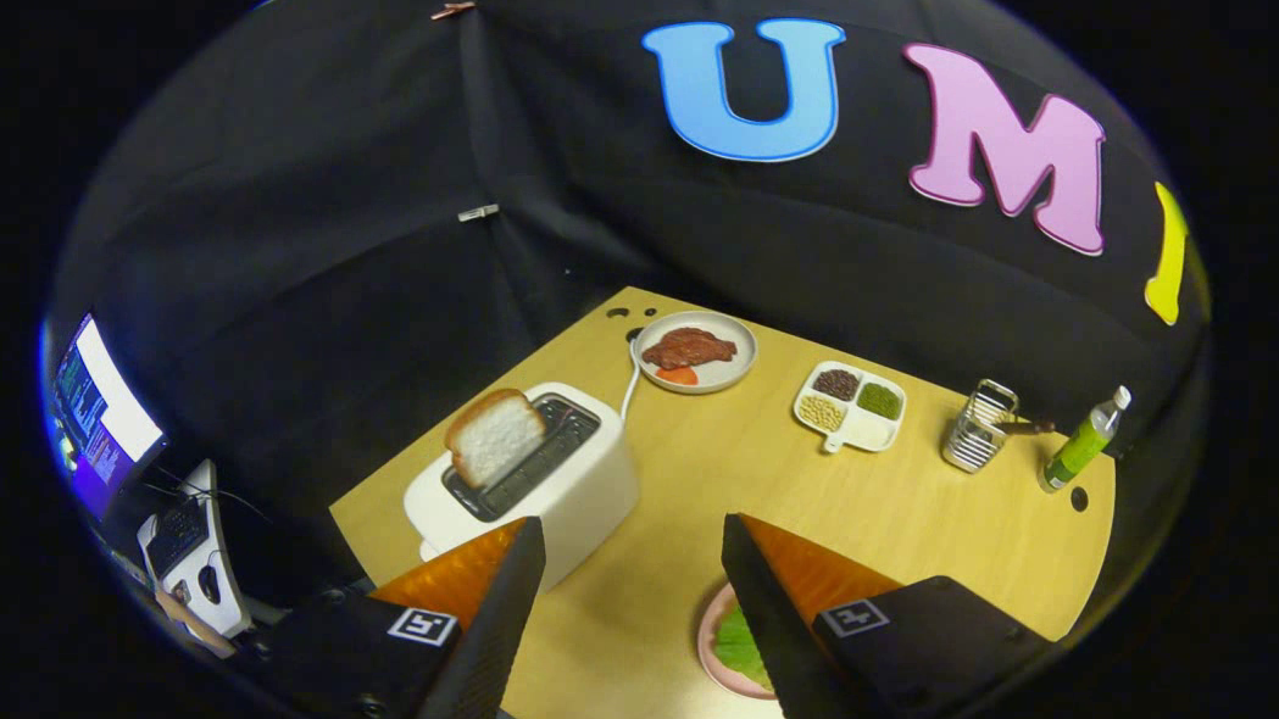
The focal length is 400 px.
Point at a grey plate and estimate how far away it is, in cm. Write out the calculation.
Pixel: (728, 369)
Edges: (630, 352), (756, 352)
Span in the image = 756 - 630 = 126 px
True span: about 20.6 cm
Depth = focal length * true span / span in the image = 400 * 20.6 / 126 = 65.4 cm
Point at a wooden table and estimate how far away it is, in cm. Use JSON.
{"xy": [941, 522], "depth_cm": 34.2}
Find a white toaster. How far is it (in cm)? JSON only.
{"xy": [576, 484], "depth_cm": 30.3}
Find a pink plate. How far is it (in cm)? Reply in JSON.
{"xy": [708, 659], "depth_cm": 26.2}
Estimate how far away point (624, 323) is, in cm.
75.6
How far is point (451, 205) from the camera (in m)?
0.78
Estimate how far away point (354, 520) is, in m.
0.44
